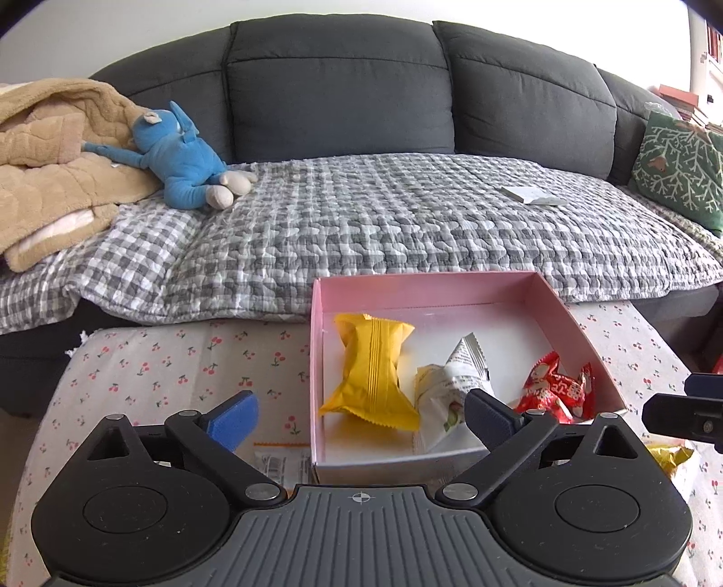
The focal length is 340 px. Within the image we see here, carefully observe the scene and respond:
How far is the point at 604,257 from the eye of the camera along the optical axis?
1.296ft

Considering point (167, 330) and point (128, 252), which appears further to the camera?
point (128, 252)

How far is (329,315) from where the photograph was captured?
0.355 metres

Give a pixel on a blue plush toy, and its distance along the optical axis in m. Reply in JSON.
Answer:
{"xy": [185, 153], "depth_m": 0.524}

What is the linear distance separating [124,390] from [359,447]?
0.245 meters

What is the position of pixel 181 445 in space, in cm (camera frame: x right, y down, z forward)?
(-4.9, 3.6, 7.6)

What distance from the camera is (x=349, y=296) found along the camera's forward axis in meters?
0.348

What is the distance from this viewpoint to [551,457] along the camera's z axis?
3.08 inches

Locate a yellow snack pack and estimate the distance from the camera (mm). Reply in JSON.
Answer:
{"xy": [373, 373], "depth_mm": 241}

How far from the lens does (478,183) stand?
556mm

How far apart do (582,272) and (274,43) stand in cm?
85.3

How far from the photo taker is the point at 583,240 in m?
0.399

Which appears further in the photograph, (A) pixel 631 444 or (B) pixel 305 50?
(B) pixel 305 50

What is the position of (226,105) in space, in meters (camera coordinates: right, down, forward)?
(-0.336, -0.511, 0.672)

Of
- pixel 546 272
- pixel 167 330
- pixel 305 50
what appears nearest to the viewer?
pixel 167 330

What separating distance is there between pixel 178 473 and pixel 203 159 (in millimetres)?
646

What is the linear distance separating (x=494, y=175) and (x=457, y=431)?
1.869ft

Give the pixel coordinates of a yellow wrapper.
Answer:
(673, 460)

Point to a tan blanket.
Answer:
(50,153)

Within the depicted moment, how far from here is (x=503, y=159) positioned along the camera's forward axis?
0.765 metres

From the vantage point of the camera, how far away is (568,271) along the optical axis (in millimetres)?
379

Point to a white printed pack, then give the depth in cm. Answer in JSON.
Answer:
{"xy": [448, 389], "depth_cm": 22.1}

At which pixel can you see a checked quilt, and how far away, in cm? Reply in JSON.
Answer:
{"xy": [406, 217], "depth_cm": 42.3}
